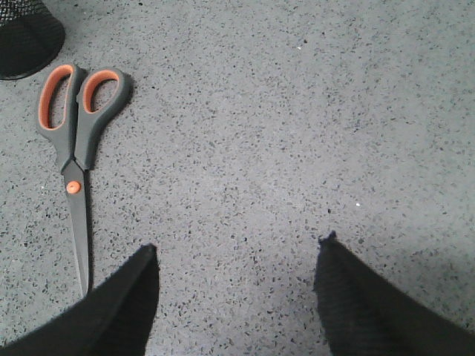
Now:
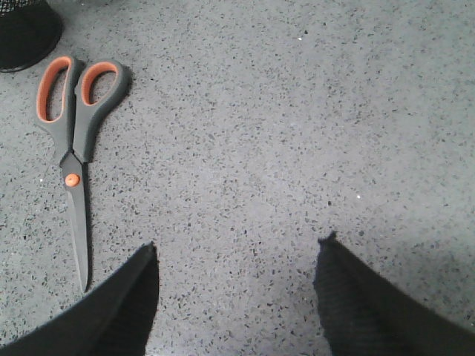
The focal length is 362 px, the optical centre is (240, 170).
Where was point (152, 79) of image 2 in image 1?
[153, 87]
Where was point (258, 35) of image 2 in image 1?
[258, 44]
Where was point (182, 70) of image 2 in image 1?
[183, 79]
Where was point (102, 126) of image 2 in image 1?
[104, 133]
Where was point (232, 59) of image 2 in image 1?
[232, 68]
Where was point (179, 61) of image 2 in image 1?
[180, 70]
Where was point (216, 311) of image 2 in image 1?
[216, 318]
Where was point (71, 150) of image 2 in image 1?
[73, 158]
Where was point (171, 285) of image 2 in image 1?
[172, 292]
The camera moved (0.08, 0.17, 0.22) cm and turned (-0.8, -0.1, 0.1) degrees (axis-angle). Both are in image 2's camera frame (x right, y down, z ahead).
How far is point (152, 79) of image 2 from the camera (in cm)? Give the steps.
Same point in image 1: (153, 87)
Lens distortion: small
Without the rotation = (153, 87) rotated by (0.8, 0.1, -0.1) degrees = (153, 82)
Disparity in y = 82 − 79 = 3 px, too small to triangulate
Depth ≈ 31.0 cm
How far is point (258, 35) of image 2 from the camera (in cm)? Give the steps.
Same point in image 1: (258, 44)
Lens distortion: small
Without the rotation = (258, 44) rotated by (0.8, 0.1, -0.1) degrees = (258, 38)
Disparity in y = 38 − 35 = 3 px, too small to triangulate
Depth ≈ 31.4 cm
